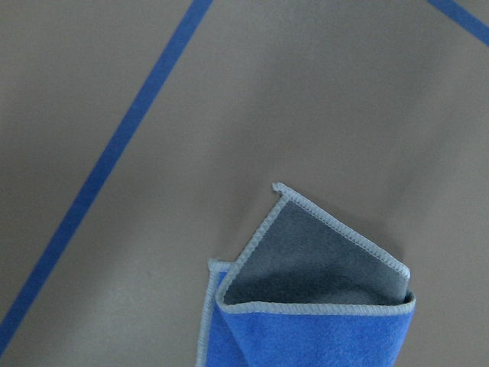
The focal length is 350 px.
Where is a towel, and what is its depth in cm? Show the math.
Pixel: (311, 296)
Edge pixels: (210, 274), (409, 274)
Size in pixels = 409 − 210 = 199 px
Real size ≈ 12.2 cm
Depth = focal length × real size / size in pixels = 350 × 12.2 / 199 = 21.5 cm
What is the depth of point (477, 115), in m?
0.233
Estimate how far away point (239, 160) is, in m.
0.222
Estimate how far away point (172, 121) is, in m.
0.216
